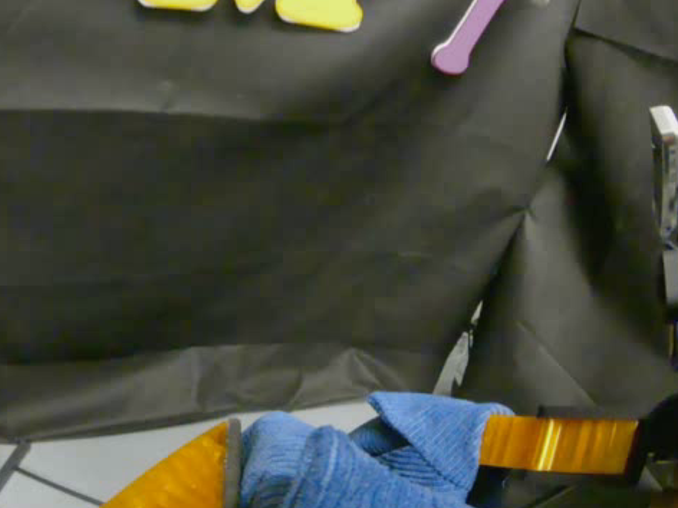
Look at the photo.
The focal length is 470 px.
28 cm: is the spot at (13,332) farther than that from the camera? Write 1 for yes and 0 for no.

1

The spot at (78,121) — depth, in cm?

49.6 cm.

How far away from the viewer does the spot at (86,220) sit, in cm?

59.1 cm.

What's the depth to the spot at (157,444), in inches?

37.5 in.

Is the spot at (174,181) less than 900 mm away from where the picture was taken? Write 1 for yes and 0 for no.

1

